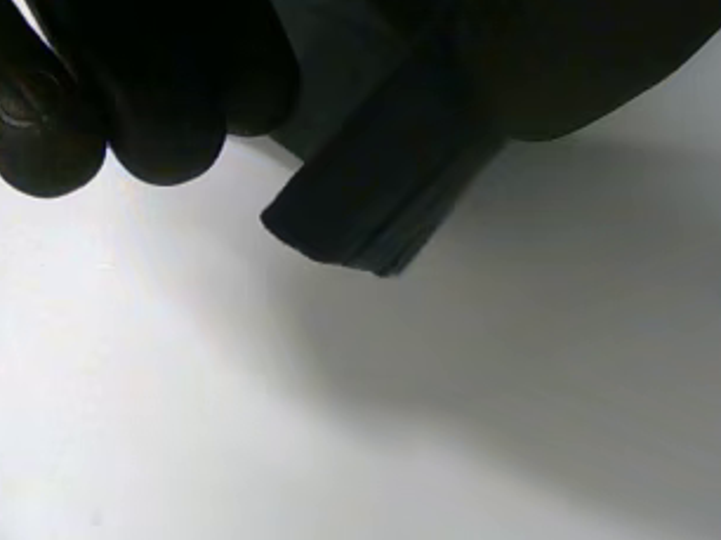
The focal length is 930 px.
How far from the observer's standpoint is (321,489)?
19.1cm

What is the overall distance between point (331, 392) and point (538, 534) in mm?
54

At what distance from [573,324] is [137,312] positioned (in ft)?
0.411

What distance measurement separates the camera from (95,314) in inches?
10.24

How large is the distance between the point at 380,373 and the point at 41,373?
0.409 ft

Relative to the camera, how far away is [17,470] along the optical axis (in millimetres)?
258

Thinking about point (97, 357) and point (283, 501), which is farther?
point (97, 357)

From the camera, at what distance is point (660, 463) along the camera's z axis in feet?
0.504

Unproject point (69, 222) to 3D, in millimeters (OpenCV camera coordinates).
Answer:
(-93, -15, 287)

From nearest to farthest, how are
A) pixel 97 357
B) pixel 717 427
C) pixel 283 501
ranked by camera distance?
pixel 717 427 → pixel 283 501 → pixel 97 357

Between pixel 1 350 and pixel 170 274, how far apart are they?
3.20 inches

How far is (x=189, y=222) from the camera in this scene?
24.6cm

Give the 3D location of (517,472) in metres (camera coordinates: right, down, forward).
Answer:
(0.027, 0.035, 0.167)

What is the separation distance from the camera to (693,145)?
0.539 feet

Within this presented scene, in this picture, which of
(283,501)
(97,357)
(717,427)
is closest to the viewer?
(717,427)

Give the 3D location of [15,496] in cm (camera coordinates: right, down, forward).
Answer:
(-9.6, 6.3, 25.4)

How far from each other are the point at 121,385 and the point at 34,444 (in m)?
0.038

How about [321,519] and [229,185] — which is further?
[229,185]

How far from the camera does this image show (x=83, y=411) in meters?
0.248

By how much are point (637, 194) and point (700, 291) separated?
21mm

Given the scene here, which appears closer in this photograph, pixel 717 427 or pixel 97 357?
pixel 717 427

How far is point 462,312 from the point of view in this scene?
0.183m

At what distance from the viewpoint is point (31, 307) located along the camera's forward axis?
284mm
